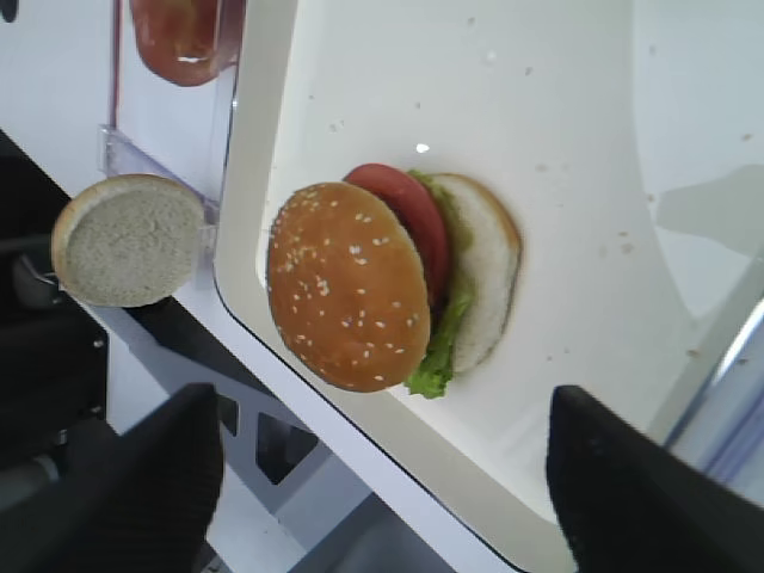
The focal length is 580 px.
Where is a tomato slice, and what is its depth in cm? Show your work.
Pixel: (414, 208)
Edges: (371, 164), (448, 276)
Apparent span = √((448 - 371)² + (276 - 164)²) = 136 px
Actual span ≈ 5.5 cm
Distance from the camera = focal length × actual span / apparent span = 580 × 5.5 / 136 = 23.5 cm
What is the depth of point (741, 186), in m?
0.181
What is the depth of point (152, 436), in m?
0.094
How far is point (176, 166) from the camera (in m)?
0.401
